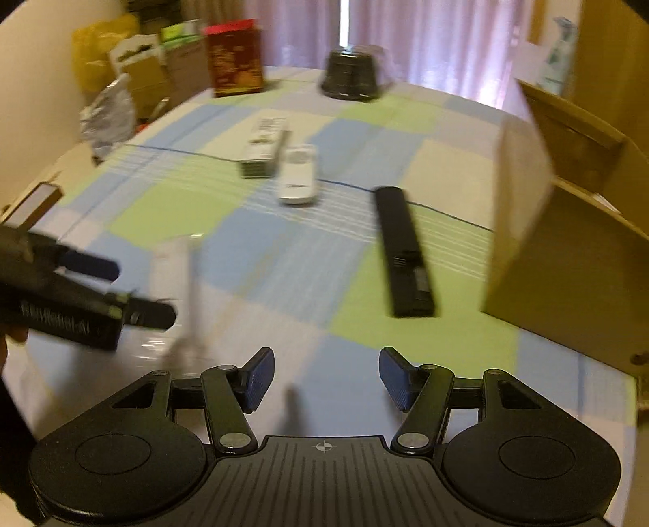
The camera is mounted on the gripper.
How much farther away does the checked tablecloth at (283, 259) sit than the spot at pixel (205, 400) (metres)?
~0.183 m

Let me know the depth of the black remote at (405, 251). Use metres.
~0.245 m

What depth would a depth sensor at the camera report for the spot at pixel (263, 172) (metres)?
~0.328 m

